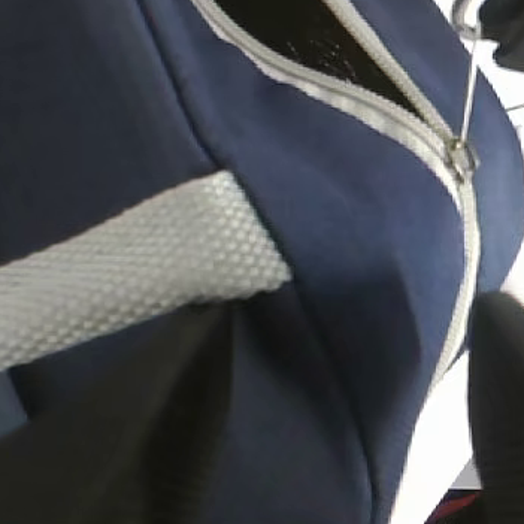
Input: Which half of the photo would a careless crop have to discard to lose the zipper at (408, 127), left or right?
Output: right
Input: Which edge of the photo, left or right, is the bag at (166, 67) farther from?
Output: right
